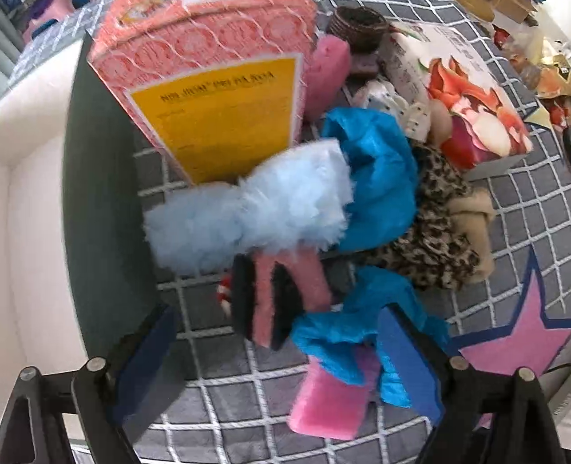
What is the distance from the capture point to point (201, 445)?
0.554 feet

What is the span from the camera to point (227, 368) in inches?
7.45

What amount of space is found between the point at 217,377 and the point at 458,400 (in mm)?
183

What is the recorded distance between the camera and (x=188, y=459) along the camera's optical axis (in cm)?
16.5

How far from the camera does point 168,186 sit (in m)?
0.212

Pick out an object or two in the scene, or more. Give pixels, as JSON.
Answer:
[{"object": "pink sponge", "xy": [327, 405]}, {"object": "crumpled blue cloth", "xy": [355, 329]}]

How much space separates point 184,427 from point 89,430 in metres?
0.184

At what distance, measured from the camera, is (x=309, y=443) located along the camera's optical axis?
0.173 m

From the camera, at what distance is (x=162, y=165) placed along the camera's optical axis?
216mm

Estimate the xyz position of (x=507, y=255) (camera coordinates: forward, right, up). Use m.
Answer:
(0.209, 0.227, -0.024)

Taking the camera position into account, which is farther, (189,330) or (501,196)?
(501,196)

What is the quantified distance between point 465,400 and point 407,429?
7.47 inches

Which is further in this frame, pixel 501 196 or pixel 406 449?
pixel 501 196

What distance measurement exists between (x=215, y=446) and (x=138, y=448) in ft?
0.254

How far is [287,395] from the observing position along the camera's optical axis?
0.601 ft

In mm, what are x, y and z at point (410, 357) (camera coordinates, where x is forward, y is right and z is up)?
(76, 41, -41)

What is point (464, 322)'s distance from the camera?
0.197m
